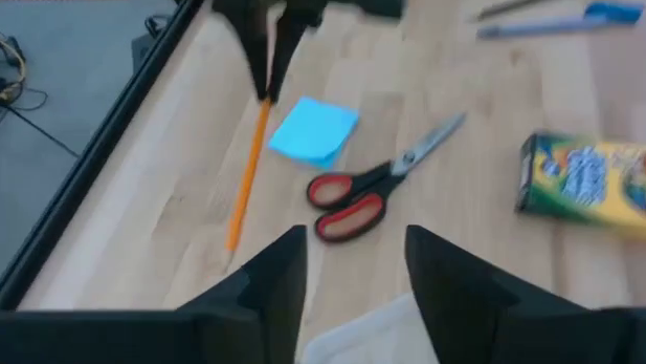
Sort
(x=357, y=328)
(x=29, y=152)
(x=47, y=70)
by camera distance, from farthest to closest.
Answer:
(x=47, y=70) > (x=29, y=152) > (x=357, y=328)

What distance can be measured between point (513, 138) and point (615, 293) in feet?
0.496

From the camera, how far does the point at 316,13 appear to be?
231 mm

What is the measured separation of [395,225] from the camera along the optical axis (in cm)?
30.9

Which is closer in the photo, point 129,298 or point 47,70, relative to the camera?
point 129,298

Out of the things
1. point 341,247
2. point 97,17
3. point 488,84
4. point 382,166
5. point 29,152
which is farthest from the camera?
point 97,17

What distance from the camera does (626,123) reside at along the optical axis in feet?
1.022

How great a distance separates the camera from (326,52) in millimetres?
438

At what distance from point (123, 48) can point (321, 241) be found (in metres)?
2.346

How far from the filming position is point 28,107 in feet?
6.608

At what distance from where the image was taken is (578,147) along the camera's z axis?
282 mm

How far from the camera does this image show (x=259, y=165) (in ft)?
1.222

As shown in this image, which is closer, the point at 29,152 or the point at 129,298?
the point at 129,298

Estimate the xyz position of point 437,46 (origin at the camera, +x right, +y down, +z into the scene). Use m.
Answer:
(0.138, -0.163, 0.406)

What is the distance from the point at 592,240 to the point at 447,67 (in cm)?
22.6

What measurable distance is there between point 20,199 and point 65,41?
123.3cm

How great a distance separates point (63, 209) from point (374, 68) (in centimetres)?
39.2

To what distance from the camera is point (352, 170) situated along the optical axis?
1.134 ft

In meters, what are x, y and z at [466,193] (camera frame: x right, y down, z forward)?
(0.132, 0.011, 0.310)

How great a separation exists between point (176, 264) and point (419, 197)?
0.802 feet

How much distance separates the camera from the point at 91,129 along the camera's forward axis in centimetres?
179.5

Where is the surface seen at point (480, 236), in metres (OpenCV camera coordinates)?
(0.135, 0.047, 0.289)
